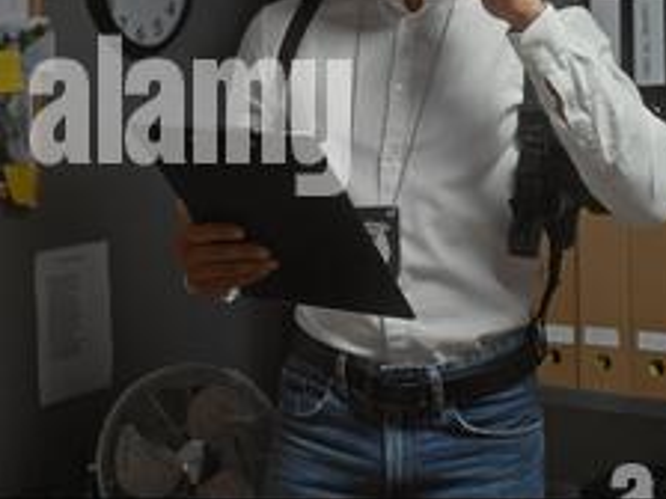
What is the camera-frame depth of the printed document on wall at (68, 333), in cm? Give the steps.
Opposite edges: (70, 245), (74, 398)
Real span across the view ≈ 28.0 cm
Apparent span = √((74 − 70)² + (398 − 245)²) = 153 px
Focal length ≈ 1220 px
Depth = focal length × real span ÷ apparent span = 1220 × 28.0 ÷ 153 = 223.3 cm
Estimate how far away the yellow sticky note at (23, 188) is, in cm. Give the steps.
Opposite edges: (22, 162), (22, 207)
Real span across the view ≈ 7.7 cm
Apparent span = 207 − 162 = 45 px
Depth = focal length × real span ÷ apparent span = 1220 × 7.7 ÷ 45 = 208.8 cm
